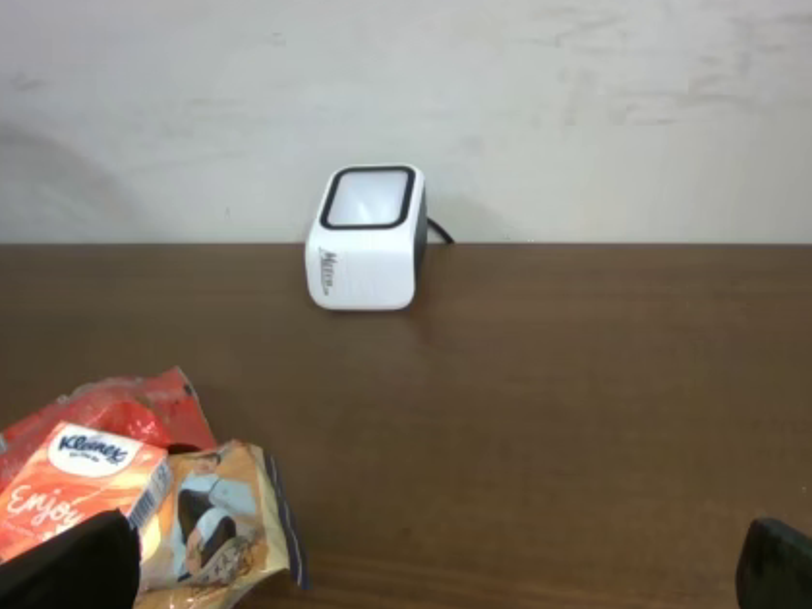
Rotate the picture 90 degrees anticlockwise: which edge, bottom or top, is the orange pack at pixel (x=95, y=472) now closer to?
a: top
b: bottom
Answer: b
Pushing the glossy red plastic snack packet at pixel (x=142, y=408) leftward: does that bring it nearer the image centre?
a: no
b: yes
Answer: a
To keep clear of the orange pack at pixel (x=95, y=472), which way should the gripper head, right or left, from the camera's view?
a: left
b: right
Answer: b
